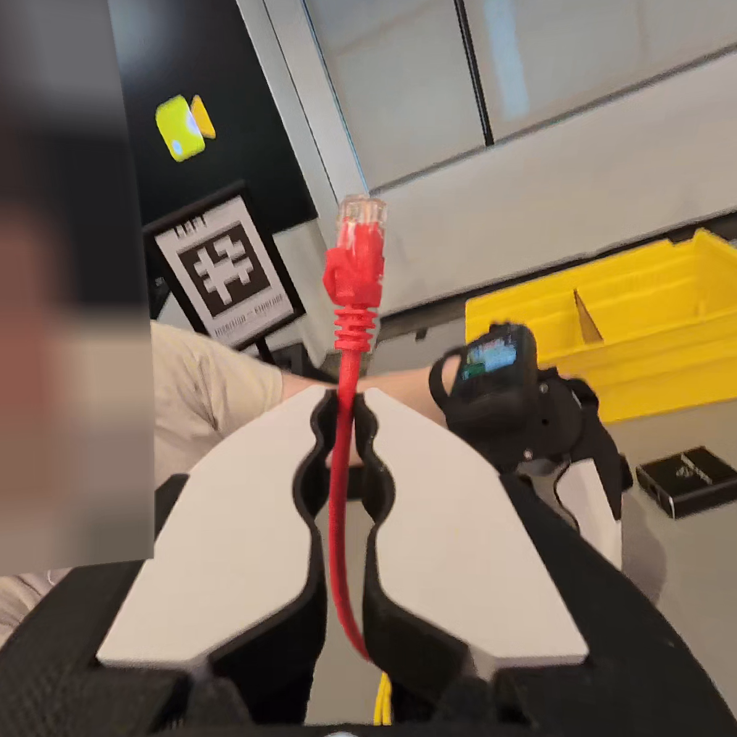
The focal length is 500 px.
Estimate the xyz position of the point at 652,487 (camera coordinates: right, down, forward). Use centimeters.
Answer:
(23.7, 10.3, 41.9)

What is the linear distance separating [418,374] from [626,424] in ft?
0.725

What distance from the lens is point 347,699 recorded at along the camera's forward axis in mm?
353

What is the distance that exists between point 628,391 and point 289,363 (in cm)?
156.0

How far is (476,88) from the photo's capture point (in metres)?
2.761

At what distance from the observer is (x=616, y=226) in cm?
286.9

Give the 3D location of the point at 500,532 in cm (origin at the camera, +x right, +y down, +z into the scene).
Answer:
(2.2, 2.8, 8.1)

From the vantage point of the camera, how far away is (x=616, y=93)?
8.804 ft

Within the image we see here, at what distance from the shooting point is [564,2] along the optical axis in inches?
101.15

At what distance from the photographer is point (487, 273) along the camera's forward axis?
3.092 m

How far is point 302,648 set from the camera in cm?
6.9

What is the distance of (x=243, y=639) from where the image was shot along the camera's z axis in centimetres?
6.2

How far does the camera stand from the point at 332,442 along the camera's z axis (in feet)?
0.415

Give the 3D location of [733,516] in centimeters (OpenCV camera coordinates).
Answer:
(28.0, 11.7, 38.5)

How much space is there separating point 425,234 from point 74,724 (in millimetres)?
3128

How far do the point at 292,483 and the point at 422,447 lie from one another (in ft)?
0.092
